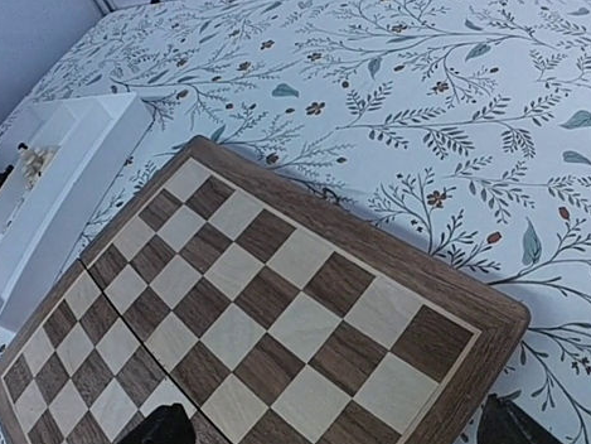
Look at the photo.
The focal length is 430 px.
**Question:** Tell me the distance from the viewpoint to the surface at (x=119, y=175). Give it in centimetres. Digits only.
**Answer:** 40.2

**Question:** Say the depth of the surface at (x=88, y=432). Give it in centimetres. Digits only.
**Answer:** 22.8

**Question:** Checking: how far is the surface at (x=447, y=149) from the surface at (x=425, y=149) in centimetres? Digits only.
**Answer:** 1.7

